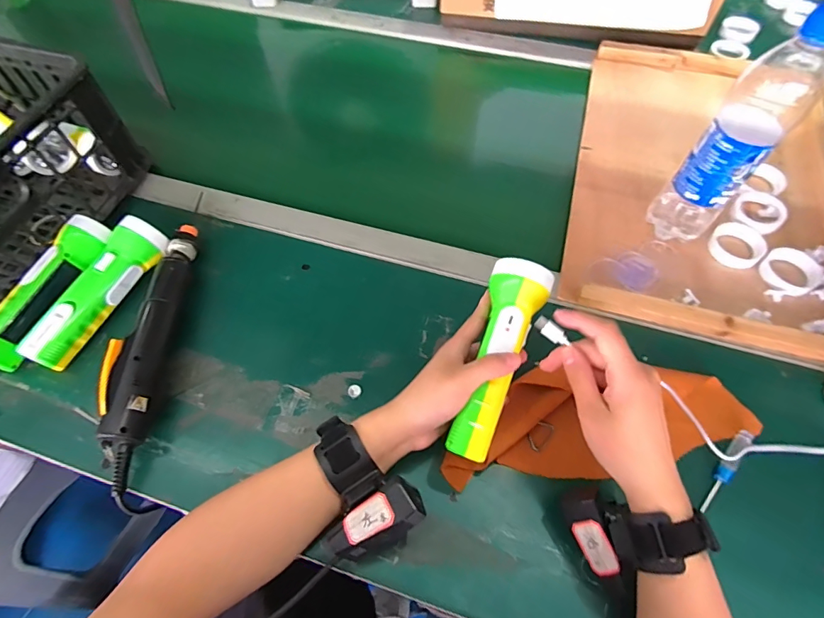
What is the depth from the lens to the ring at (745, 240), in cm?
49.0
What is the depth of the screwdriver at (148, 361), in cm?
42.3
